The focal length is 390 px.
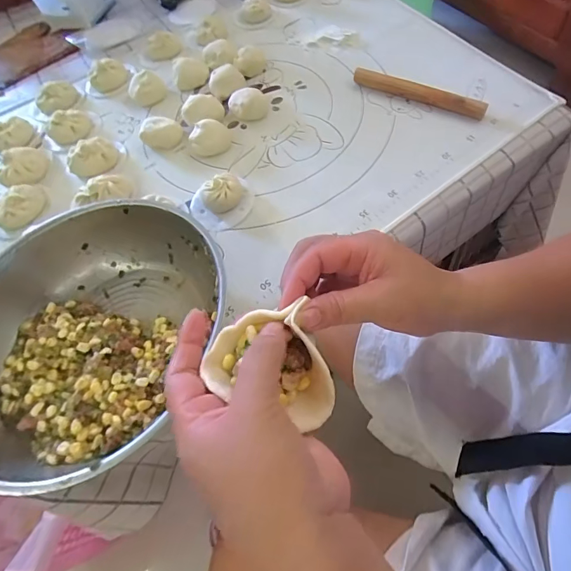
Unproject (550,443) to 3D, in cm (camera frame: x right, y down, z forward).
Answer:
(20.7, 12.0, 29.7)

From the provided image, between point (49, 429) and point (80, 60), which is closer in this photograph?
point (49, 429)

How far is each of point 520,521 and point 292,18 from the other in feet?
2.654

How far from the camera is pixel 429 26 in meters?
0.606

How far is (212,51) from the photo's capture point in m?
0.619

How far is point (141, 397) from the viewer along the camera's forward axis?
1.354 ft

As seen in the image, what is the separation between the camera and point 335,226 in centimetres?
48.4

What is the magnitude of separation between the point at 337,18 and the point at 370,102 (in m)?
0.241

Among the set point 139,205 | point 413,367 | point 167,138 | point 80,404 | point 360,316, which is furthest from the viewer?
point 167,138

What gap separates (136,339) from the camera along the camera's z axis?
1.517 ft

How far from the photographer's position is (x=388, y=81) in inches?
21.28

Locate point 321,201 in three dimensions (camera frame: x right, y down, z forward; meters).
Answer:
(0.051, -0.114, 0.503)

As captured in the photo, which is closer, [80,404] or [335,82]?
[80,404]

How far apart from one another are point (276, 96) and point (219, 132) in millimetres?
121

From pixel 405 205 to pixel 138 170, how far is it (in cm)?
38.8

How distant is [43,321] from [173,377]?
12.16 inches

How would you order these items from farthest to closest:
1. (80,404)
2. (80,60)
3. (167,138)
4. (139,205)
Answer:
(80,60) → (167,138) → (139,205) → (80,404)

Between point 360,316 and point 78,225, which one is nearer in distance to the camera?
point 360,316

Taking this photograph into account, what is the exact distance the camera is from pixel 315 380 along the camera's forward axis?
251 millimetres

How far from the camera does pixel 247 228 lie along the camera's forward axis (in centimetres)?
51.1

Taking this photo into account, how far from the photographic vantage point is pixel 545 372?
31.6 cm

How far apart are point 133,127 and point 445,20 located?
3.888 ft

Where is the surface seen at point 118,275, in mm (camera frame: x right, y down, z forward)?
(-197, -21, 522)
